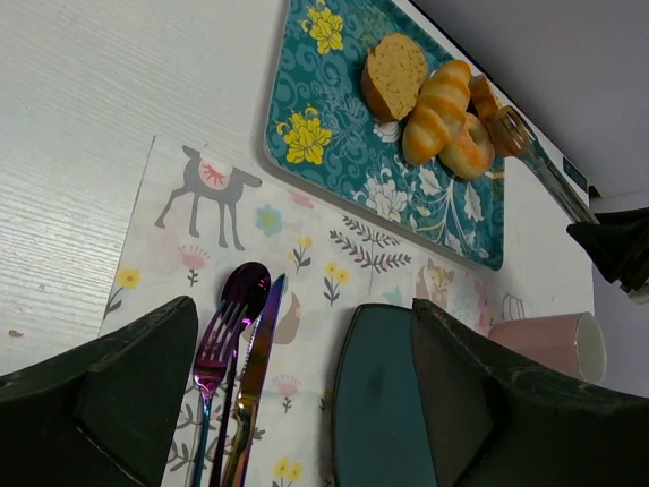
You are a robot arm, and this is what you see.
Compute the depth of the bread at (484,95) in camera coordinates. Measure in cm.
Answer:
56.8
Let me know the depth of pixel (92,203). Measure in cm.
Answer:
28.9
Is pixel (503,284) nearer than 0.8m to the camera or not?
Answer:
yes
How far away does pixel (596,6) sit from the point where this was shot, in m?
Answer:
0.566
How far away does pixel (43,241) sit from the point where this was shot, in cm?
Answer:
26.8
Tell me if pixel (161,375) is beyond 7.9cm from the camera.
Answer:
yes
